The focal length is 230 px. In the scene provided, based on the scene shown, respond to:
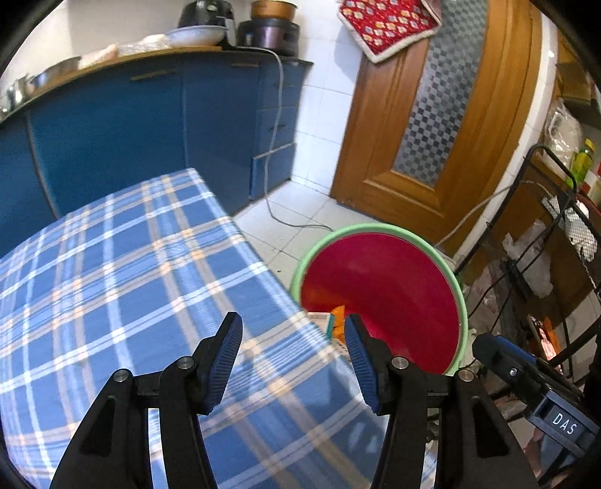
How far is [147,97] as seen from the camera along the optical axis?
0.417m

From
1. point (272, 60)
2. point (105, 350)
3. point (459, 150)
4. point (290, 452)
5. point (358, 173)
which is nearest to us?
point (290, 452)

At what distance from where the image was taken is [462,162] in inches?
33.36

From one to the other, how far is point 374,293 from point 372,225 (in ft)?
0.492

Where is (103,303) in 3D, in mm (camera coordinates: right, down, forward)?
(-189, 46, 167)

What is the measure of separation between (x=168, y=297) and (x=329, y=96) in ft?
4.044

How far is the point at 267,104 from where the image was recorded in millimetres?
870

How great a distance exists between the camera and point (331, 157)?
1.232 metres

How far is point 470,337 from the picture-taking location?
39.7cm

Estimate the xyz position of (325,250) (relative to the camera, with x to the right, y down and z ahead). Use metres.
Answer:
(0.040, -0.009, 0.307)

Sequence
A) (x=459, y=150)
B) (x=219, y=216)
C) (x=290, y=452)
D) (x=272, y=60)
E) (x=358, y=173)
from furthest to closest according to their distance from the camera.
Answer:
(x=358, y=173) → (x=459, y=150) → (x=272, y=60) → (x=219, y=216) → (x=290, y=452)

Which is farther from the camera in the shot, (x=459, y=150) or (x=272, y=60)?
(x=459, y=150)

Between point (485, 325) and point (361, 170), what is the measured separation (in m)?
0.962

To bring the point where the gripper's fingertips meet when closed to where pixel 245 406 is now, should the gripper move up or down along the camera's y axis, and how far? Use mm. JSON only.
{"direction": "down", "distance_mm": 70}

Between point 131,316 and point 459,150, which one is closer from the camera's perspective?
point 131,316

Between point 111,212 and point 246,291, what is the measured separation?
0.249 metres

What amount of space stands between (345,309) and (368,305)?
5.2 centimetres

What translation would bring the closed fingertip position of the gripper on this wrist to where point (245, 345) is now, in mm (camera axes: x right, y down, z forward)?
(-39, 34, 39)

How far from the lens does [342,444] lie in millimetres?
122

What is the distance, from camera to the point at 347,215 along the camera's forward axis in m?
1.276

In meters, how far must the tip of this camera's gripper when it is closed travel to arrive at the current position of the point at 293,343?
0.057

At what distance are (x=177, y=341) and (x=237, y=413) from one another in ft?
0.244

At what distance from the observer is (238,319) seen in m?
0.111

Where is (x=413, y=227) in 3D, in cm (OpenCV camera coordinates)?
(65.8, -16.2, 117.5)

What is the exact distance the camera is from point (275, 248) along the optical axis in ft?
3.411

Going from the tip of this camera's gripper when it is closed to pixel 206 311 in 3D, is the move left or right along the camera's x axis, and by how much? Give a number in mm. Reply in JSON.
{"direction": "left", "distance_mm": 76}

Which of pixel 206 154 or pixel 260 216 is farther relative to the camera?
pixel 260 216
